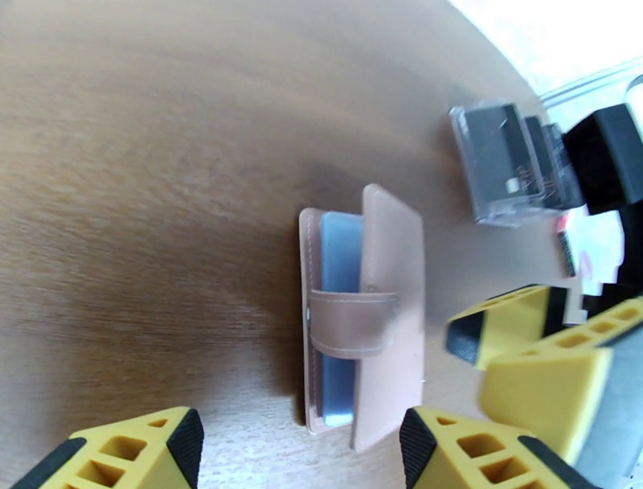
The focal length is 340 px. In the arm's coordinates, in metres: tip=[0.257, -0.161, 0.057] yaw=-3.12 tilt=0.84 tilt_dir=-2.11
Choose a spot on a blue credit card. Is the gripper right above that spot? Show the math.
Blue credit card: pixel (340, 230)
Spot straight below the gripper: (252, 390)
Error right in the picture ≈ 0.035 m
Error up in the picture ≈ 0.070 m
Picture right, in the arm's axes = (cos(yaw), sin(yaw)) = (cos(-3.12), sin(-3.12)) = (-1.000, -0.022)
Picture up, in the arm's axes = (-sin(yaw), cos(yaw)) = (0.022, -1.000)
Move = error right × picture right + error up × picture up = 0.035 × (-1.000, -0.022) + 0.070 × (0.022, -1.000) = (-0.033, -0.071) m
Target = tip + move = (0.257, -0.161) + (-0.033, -0.071) = (0.224, -0.232) m
Distance to move = √((-0.033)² + (-0.071)²) = 0.078 m
Lined up (within 0.02 m)? 0.078 ≥ 0.02, so no
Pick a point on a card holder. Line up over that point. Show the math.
Card holder: pixel (371, 326)
Spot straight below the gripper: (252, 390)
Error right in the picture ≈ 0.026 m
Error up in the picture ≈ 0.027 m
Picture right, in the arm's axes = (cos(yaw), sin(yaw)) = (cos(-3.12), sin(-3.12)) = (-1.000, -0.022)
Picture up, in the arm's axes = (-sin(yaw), cos(yaw)) = (0.022, -1.000)
Move = error right × picture right + error up × picture up = 0.026 × (-1.000, -0.022) + 0.027 × (0.022, -1.000) = (-0.025, -0.028) m
Target = tip + move = (0.257, -0.161) + (-0.025, -0.028) = (0.232, -0.189) m
Distance to move = √((-0.025)² + (-0.028)²) = 0.038 m
Lined up to begin with (within 0.02 m)? 0.038 ≥ 0.02, so no
